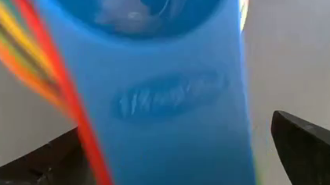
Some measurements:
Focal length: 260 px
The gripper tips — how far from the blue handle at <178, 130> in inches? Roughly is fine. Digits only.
2
